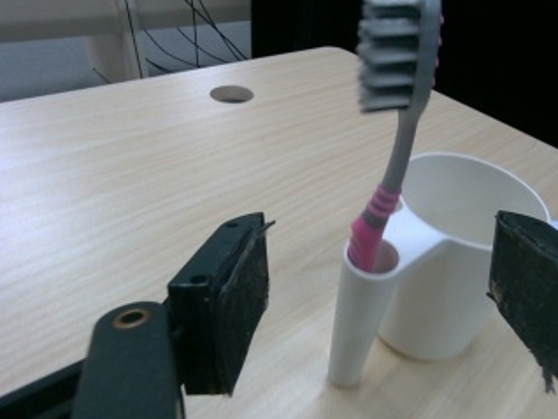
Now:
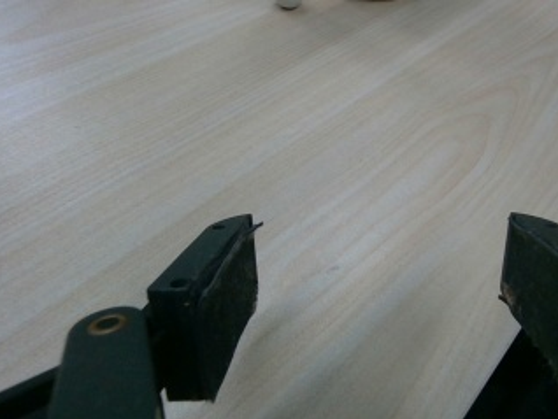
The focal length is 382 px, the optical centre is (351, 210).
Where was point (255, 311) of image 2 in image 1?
on the gripper
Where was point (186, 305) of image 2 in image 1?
on the gripper
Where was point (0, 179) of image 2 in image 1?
out of view
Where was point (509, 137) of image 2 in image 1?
out of view
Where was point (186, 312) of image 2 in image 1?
on the gripper
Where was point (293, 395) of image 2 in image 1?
out of view
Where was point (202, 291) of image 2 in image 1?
on the gripper
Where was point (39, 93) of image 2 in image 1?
out of view
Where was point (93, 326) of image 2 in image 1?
on the gripper
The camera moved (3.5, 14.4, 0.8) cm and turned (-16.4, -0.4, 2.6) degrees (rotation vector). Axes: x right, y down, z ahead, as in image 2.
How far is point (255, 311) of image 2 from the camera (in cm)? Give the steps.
In image 1: it moves with the camera, so can't triangulate
Depth by eye ≈ 11.8 cm
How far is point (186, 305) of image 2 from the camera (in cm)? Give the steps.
In image 1: it moves with the camera, so can't triangulate
Depth by eye ≈ 6.3 cm
